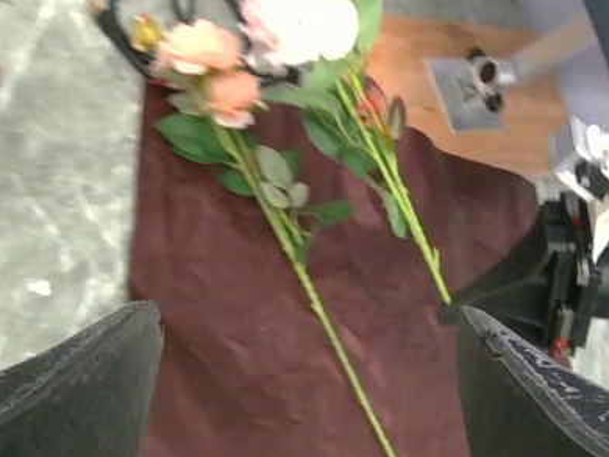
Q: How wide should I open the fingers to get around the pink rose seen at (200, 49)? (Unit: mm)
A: Just about 63 mm.
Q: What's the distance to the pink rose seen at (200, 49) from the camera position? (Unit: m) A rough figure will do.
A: I'd estimate 0.54 m.
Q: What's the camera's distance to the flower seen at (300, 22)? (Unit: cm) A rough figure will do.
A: Approximately 36 cm.
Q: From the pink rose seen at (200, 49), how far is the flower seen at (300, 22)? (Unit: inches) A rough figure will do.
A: The distance is about 8 in.
